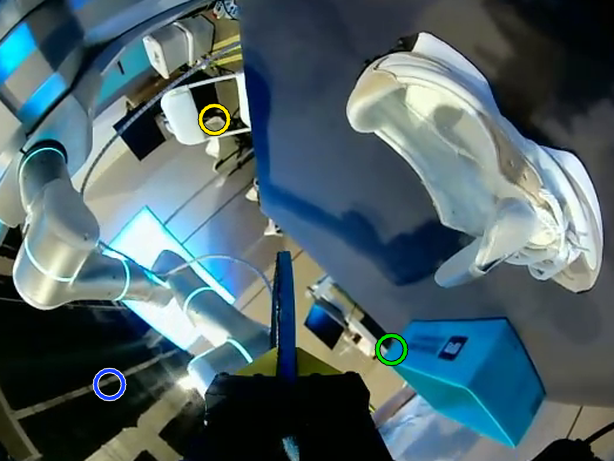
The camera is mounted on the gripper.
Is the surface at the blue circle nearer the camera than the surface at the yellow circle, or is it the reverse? the surface at the yellow circle
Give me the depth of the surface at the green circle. roughly 60 cm
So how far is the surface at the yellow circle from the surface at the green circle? roughly 192 cm
